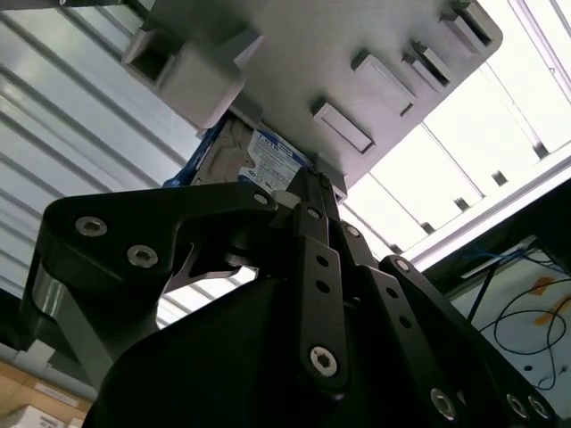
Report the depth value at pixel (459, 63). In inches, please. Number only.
10.5
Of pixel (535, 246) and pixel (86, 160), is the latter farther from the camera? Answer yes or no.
No.
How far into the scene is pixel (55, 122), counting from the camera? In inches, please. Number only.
12.3
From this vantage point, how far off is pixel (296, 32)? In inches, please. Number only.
10.3
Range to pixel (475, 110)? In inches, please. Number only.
11.5
